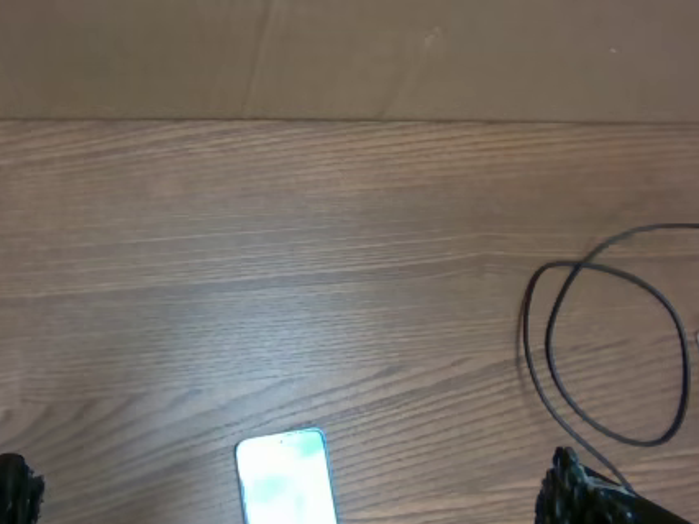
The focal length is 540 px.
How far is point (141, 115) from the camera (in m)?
0.499
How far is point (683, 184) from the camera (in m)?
0.637
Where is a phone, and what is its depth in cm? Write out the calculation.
Position in the image: (281, 460)
Edge pixels: (246, 522), (334, 508)
Size in pixels = sqrt((334 - 246)^2 + (522 - 508)^2) = 89 px
Real size: about 7.3 cm
Distance = focal length * real size / size in pixels = 540 * 7.3 / 89 = 44.3 cm
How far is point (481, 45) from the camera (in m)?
0.474
